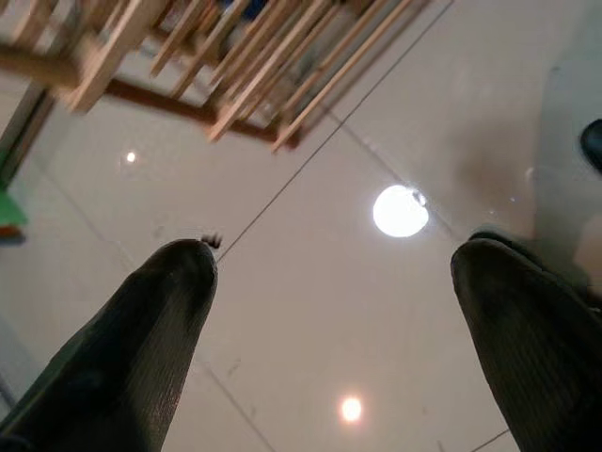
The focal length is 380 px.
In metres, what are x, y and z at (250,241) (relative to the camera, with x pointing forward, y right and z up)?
(0.805, -0.116, -0.033)

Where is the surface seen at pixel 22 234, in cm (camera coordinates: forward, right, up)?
(101.8, -76.6, -2.1)

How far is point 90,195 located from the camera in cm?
92.3

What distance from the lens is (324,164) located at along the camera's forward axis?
0.727 m

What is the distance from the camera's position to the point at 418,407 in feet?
2.269

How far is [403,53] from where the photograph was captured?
0.652 metres

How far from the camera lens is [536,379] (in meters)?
0.067

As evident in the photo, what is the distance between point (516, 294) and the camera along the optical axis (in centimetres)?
7.4

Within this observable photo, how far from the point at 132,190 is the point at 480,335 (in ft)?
3.025

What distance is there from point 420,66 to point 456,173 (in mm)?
193

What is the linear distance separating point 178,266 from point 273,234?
2.315 feet

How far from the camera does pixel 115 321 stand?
0.063 meters

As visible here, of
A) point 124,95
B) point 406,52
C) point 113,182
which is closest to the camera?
point 124,95

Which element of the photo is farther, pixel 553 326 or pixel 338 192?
pixel 338 192

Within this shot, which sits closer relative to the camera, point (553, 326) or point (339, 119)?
point (553, 326)

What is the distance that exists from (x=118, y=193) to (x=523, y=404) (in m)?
0.966

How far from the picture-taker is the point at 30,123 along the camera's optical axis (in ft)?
3.114

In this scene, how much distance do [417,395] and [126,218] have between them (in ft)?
2.420

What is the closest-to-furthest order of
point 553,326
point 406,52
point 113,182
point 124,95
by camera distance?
point 553,326
point 124,95
point 406,52
point 113,182

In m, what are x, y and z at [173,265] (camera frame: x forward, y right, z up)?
(0.080, -0.028, -0.008)

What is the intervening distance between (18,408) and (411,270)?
67.7cm

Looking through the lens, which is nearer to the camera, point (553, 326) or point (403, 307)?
point (553, 326)

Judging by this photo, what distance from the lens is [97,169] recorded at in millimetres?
907
